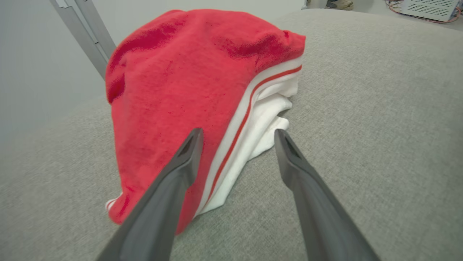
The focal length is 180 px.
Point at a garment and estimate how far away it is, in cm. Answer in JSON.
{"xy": [195, 65], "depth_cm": 11.7}
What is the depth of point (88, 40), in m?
0.462
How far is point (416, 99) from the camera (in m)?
0.176
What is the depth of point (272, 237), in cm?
10.7
